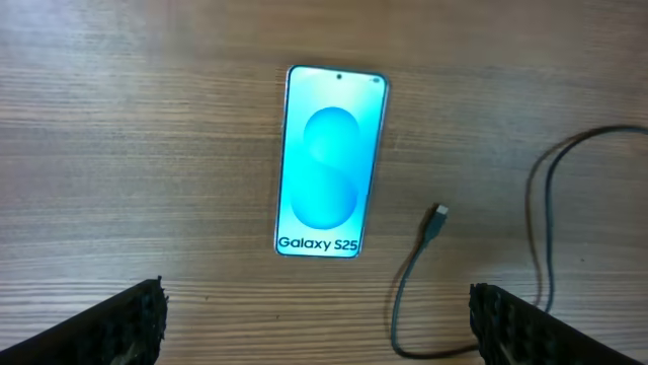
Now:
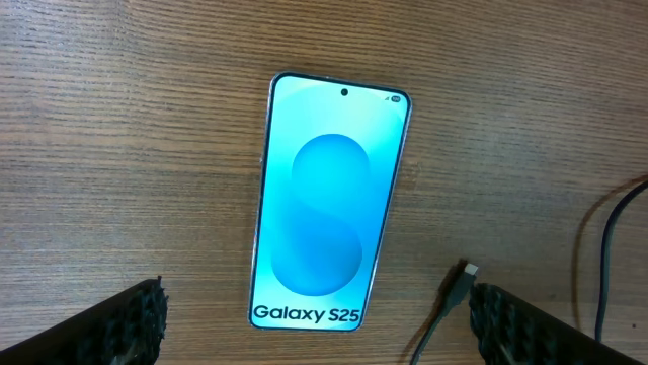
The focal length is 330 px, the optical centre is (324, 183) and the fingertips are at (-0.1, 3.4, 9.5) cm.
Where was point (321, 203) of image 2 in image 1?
[326, 159]
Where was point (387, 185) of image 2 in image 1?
[372, 144]
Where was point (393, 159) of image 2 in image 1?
[376, 125]
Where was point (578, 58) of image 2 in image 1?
[516, 45]
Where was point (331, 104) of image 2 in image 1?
[330, 86]
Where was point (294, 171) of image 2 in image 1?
[305, 136]
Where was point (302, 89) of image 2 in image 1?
[309, 76]
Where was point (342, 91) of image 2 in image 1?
[337, 76]
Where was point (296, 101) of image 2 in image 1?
[305, 85]
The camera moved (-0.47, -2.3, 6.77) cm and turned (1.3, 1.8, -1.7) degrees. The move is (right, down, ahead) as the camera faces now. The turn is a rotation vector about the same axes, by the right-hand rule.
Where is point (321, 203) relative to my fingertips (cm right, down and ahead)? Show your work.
In image 1: (326, 159)
Lens distortion: small
Without the rotation = (326, 159) rotated by (-1.3, -1.8, 1.7) degrees = (316, 166)
Shift in y = 166 - 203 = -37 px
Pixels from centre = 166 - 183 = -17 px
Depth = (focal length · move down - pixels from centre · move ahead) / shift = (330 · (-2.3) - (-17) · 6.77) / (-37) = (-759 - (-115.09)) / (-37) = -643.91 / (-37) = 17.4 cm
Right of the camera = (x - centre x) · depth / focal length = (321 - 324) · 17.4 / 330 = -0.2 cm
Down from the camera = (y - centre y) · depth / focal length = (203 - 183) · 17.4 / 330 = 1.1 cm
Offset = (right, down, depth) - fingertips = (-0.2, 1.1, 17.4) - (-0.1, 3.4, 9.5) = (-0.1, -2.3, 7.9) cm
Would the fingertips close on that exact spot? no
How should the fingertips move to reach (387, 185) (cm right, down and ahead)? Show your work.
In image 1: (372, 144)
Lens distortion: small
Without the rotation = (372, 144) rotated by (-1.3, -1.8, 1.7) degrees = (362, 153)
Shift in y = 153 - 185 = -32 px
Pixels from centre = 153 - 183 = -30 px
Depth = (focal length · move down - pixels from centre · move ahead) / shift = (330 · (-2.3) - (-30) · 6.77) / (-32) = (-759 - (-203.1)) / (-32) = -555.9 / (-32) = 17.4 cm
Right of the camera = (x - centre x) · depth / focal length = (387 - 324) · 17.4 / 330 = 3.3 cm
Down from the camera = (y - centre y) · depth / focal length = (185 - 183) · 17.4 / 330 = 0.1 cm
Offset = (right, down, depth) - fingertips = (3.3, 0.1, 17.4) - (-0.1, 3.4, 9.5) = (3.4, -3.3, 7.9) cm
Would the fingertips close on that exact spot? no
